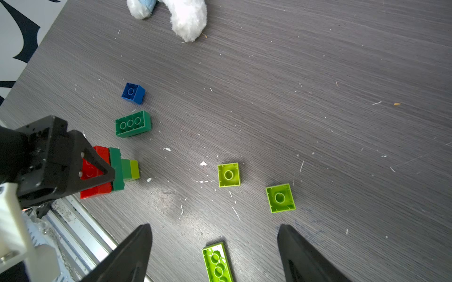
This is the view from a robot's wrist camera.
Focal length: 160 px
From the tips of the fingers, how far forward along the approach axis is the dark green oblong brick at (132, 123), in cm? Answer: 21.5 centimeters
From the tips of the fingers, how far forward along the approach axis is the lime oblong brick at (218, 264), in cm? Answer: 7.0 centimeters
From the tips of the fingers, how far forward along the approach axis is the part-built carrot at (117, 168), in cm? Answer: 13.7 centimeters
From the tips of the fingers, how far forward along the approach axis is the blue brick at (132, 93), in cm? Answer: 25.3 centimeters
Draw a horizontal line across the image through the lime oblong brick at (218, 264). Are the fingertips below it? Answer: no
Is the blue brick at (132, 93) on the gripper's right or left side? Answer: left
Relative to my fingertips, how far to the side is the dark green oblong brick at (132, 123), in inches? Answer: left 6.3 inches
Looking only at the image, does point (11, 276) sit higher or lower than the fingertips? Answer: lower
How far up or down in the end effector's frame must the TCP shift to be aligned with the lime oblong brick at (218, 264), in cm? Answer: down 16.3 centimeters
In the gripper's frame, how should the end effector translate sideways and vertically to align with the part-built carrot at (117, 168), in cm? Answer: left 15.6 centimeters; down 5.5 centimeters
